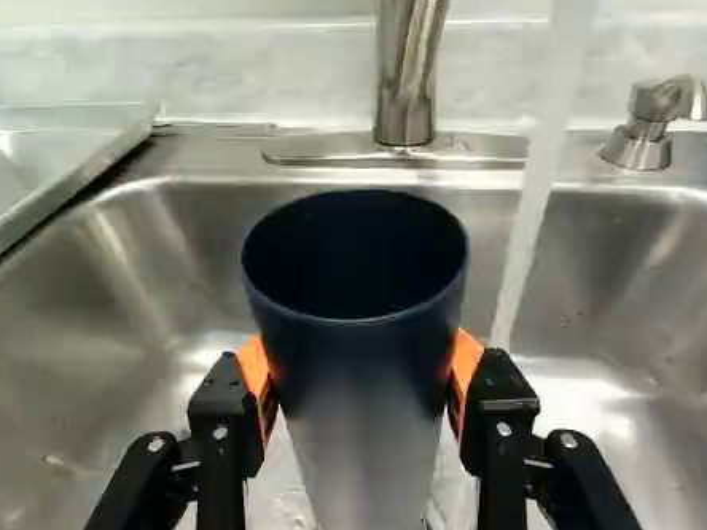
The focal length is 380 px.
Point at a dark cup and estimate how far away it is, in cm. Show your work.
Position in the image: (352, 271)
Edge pixels: (320, 520), (363, 189)
Apparent size = sqrt((363 - 320)^2 + (520 - 189)^2) = 334 px
Physical size ≈ 14.5 cm
Distance = focal length * physical size / apparent size = 380 * 14.5 / 334 = 16.5 cm
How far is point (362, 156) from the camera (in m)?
0.328
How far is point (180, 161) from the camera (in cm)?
35.5
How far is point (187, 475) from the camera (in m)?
0.114
